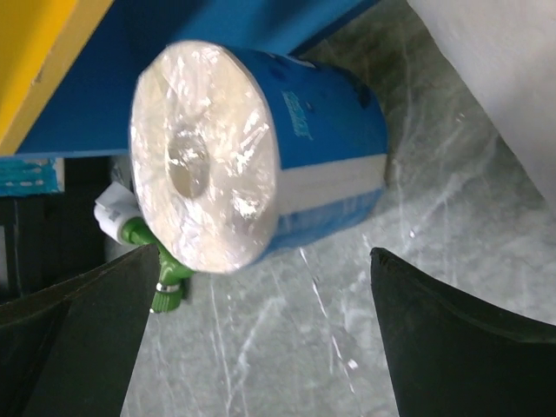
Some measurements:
Prompt: What's the camera's distance to the blue-wrapped roll at (320, 148) (centimetres)?
Response: 16.3 centimetres

Prompt: distance from camera to point (372, 213) (centimetres)?
Response: 23.3 centimetres

Prompt: How far does point (95, 169) sit from the blue-wrapped roll at (320, 148) (centimetres)?
Response: 35.6 centimetres

Prompt: Determine whether point (95, 169) or point (453, 109) is closer to the camera.
Response: point (453, 109)

Prompt: If I'm looking through this camera, how far away is point (148, 351) (centimetres)?
Response: 46.7 centimetres

Prompt: Who is nearer to the camera, point (449, 180) or point (195, 287)?
Response: point (449, 180)

Prompt: how far away is point (102, 91) from the camera in this shot
Report lengths in centimetres.
Response: 33.1 centimetres

